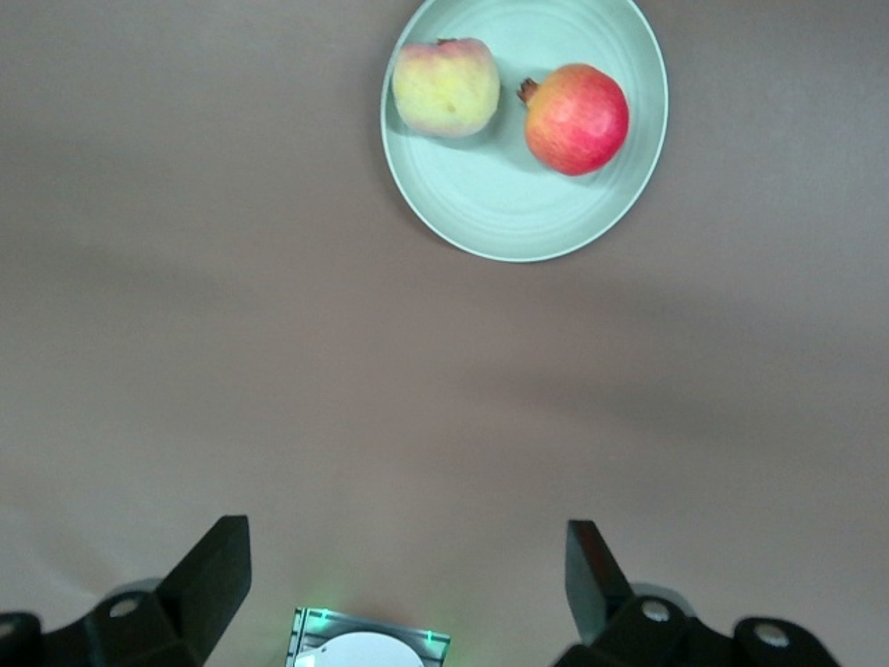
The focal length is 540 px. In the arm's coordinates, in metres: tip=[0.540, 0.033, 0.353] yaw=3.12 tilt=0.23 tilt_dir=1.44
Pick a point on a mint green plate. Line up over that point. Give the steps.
Mint green plate: at (479, 188)
Where the gripper would land: (441, 270)
Offset right in the picture ≈ 0.033 m
Offset up in the picture ≈ 0.074 m
Picture right, in the arm's axes = (cos(yaw), sin(yaw)) = (cos(3.12), sin(3.12)) = (-1.000, 0.022)
Picture up, in the arm's axes = (-sin(yaw), cos(yaw)) = (-0.022, -1.000)
Move = offset right * picture right + offset up * picture up = 0.033 * (-1.000, 0.022) + 0.074 * (-0.022, -1.000) = (-0.035, -0.073) m
Target = tip + move = (0.540, 0.033) + (-0.035, -0.073) = (0.505, -0.040) m
Length of the move = sqrt((-0.035)^2 + (-0.073)^2) = 0.081 m
Lined up already (within 0.02 m)? 0.081 >= 0.02, so no
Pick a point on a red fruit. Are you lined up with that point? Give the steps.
Red fruit: at (578, 111)
Where the gripper would land: (441, 270)
Offset right in the picture ≈ 0.098 m
Offset up in the picture ≈ 0.131 m
Picture right, in the arm's axes = (cos(yaw), sin(yaw)) = (cos(3.12), sin(3.12)) = (-1.000, 0.022)
Picture up, in the arm's axes = (-sin(yaw), cos(yaw)) = (-0.022, -1.000)
Move = offset right * picture right + offset up * picture up = 0.098 * (-1.000, 0.022) + 0.131 * (-0.022, -1.000) = (-0.101, -0.129) m
Target = tip + move = (0.540, 0.033) + (-0.101, -0.129) = (0.439, -0.096) m
Length of the move = sqrt((-0.101)^2 + (-0.129)^2) = 0.164 m
Lined up (within 0.02 m)? 0.164 >= 0.02, so no
